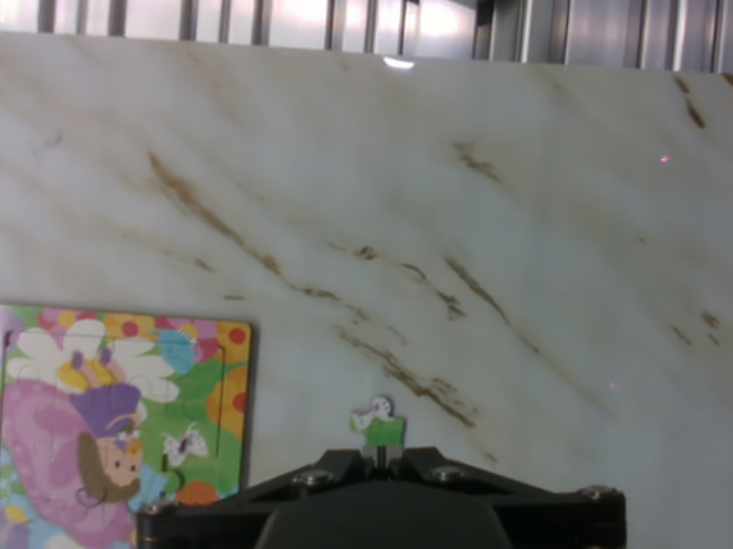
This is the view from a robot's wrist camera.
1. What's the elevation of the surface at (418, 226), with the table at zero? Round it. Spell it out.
Zero centimetres.
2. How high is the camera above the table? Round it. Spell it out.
Thirty-seven centimetres.
